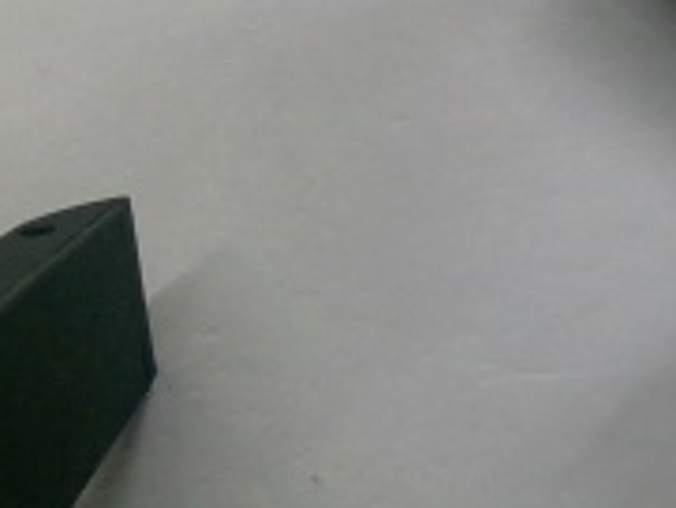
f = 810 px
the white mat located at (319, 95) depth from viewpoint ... 4.5 inches
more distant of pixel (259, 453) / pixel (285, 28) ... Pixel (285, 28)
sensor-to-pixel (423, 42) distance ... 4.7 inches
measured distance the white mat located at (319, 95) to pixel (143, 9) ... 1.2 inches
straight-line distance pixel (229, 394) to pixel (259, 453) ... 0.3 inches
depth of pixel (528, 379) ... 3.7 inches
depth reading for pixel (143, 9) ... 4.9 inches
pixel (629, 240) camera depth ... 4.0 inches
